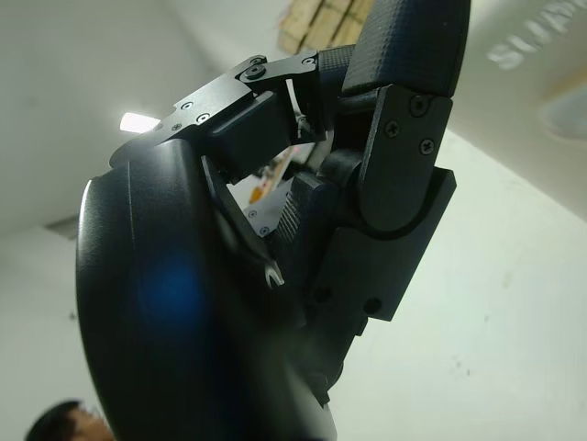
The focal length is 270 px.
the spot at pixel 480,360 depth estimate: 7.6 inches
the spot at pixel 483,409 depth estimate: 6.9 inches
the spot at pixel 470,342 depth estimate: 8.1 inches
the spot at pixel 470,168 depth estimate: 11.6 inches
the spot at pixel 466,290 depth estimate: 9.1 inches
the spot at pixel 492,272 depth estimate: 8.5 inches
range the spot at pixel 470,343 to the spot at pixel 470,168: 7.2 inches
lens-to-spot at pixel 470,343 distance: 8.1 inches
